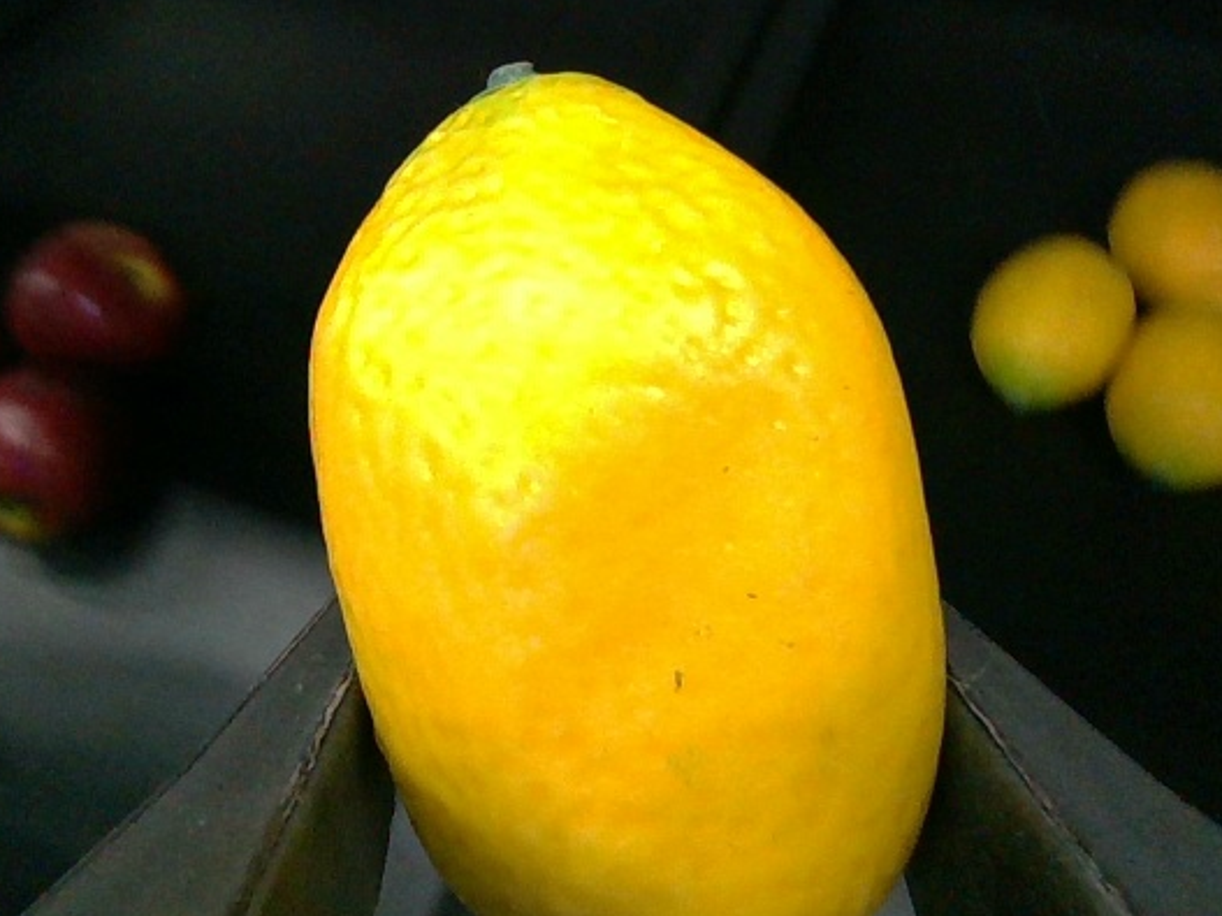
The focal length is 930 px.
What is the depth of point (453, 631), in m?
0.066
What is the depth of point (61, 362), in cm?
45.2
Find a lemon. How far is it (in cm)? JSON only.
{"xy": [629, 506], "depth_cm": 6.4}
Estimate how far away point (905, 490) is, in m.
0.074
